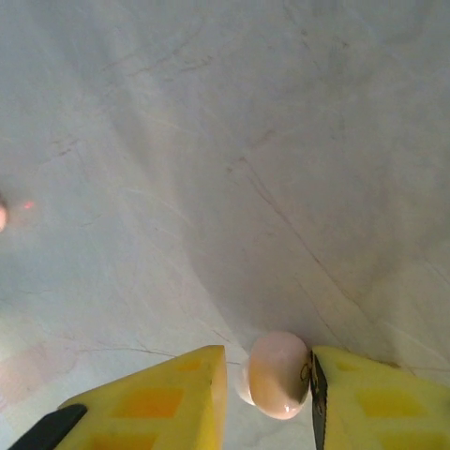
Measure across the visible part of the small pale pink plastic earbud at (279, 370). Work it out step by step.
True size ≈ 2.1 cm
Endpoints: (262, 411), (295, 335)
Apparent size = sqrt((295 - 262)^2 + (411 - 335)^2) = 83 px
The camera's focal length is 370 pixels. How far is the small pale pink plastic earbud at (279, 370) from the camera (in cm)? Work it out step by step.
Distance from the camera = focal length * true size / apparent size = 370 * 2.1 / 83 = 9.4 cm
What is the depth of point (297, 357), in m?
0.09
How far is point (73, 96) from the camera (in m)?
0.12
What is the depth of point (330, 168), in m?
0.08
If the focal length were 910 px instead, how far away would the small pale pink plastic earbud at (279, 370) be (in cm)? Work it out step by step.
Distance from the camera = focal length * true size / apparent size = 910 * 2.1 / 83 = 23.0 cm
